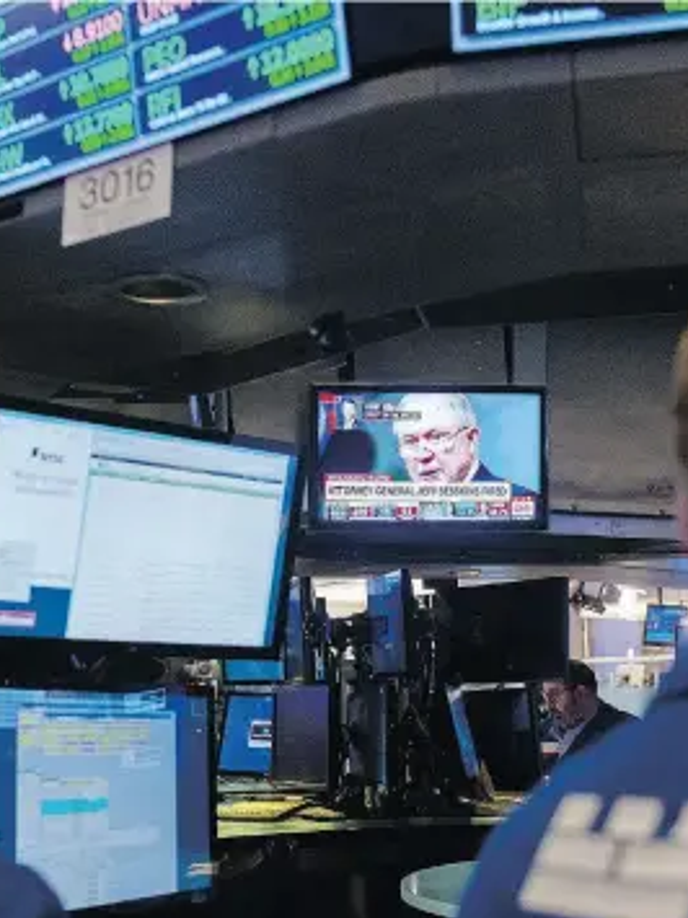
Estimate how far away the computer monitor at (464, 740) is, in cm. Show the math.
Edges: (451, 689), (475, 780)
Physical span ≈ 27.9 cm
Span in the image = √((475 − 451)² + (780 − 689)²) = 94 px
Focal length ≈ 1380 px
Depth = focal length × physical span / span in the image = 1380 × 27.9 / 94 = 409.6 cm
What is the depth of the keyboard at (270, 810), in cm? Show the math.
Edges: (217, 813), (311, 802)
Physical span ≈ 25.2 cm
Span in the image = √((311 − 217)² + (813 − 802)²) = 95 px
Depth = focal length × physical span / span in the image = 1380 × 25.2 / 95 = 366.1 cm
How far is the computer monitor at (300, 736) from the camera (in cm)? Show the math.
Edges: (307, 684), (300, 787)
Physical span ≈ 31.5 cm
Span in the image = √((307 − 300)² + (787 − 684)²) = 103 px
Depth = focal length × physical span / span in the image = 1380 × 31.5 / 103 = 422.0 cm
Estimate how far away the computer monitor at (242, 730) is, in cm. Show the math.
Edges: (248, 693), (243, 775)
Physical span ≈ 28.5 cm
Span in the image = √((248 − 243)² + (775 − 693)²) = 82 px
Depth = focal length × physical span / span in the image = 1380 × 28.5 / 82 = 479.6 cm
